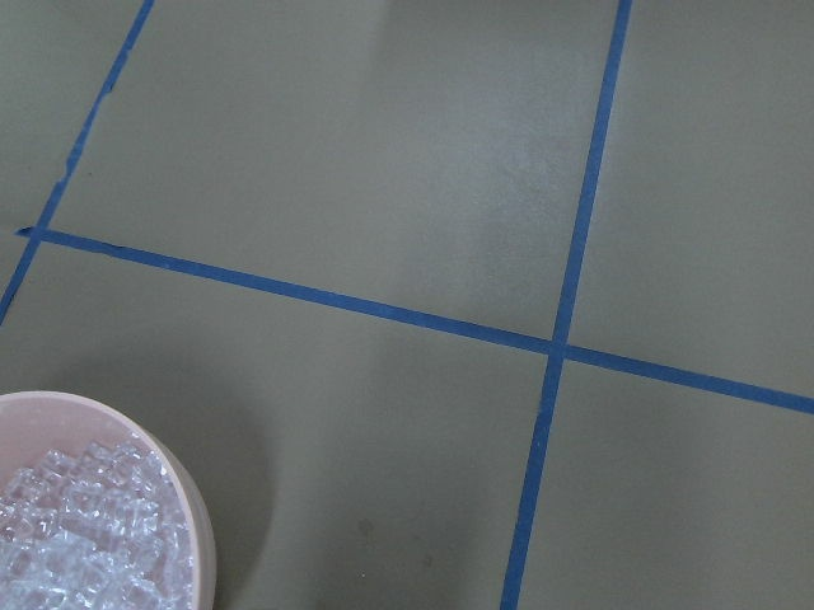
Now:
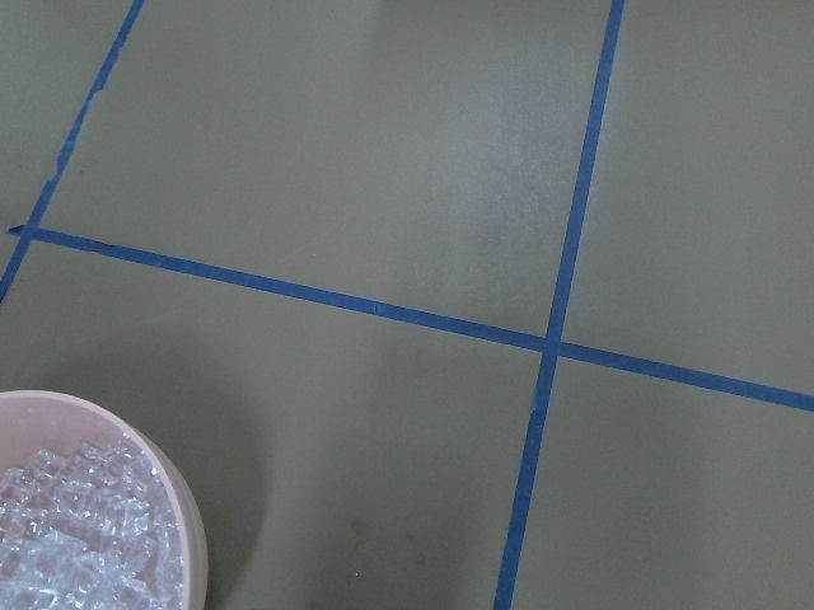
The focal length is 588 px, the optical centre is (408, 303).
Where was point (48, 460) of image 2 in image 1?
[58, 460]
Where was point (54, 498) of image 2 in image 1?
[63, 498]
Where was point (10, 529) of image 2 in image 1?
[20, 528]
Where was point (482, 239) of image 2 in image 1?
[488, 242]
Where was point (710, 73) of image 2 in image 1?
[716, 77]
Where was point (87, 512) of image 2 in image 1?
[96, 512]
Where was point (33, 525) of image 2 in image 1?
[43, 525]
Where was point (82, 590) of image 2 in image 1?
[91, 589]
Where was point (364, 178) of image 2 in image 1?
[371, 181]
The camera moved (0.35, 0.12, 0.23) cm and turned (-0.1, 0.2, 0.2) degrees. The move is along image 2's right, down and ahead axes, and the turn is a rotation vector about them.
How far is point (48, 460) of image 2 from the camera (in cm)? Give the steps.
Match in image 1: (58, 460)
Lens distortion: small
Corrected for the turn = (58, 460) rotated by (0.1, -0.2, -0.2) degrees = (56, 460)
Parallax in x = 56 - 48 = 8 px, too small to triangulate
Depth by eye ≈ 36.4 cm
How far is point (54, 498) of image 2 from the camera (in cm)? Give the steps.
Match in image 1: (63, 498)
Lens distortion: small
Corrected for the turn = (63, 498) rotated by (0.1, -0.2, -0.2) degrees = (61, 498)
Parallax in x = 61 - 54 = 7 px, too small to triangulate
Depth by eye ≈ 35.4 cm
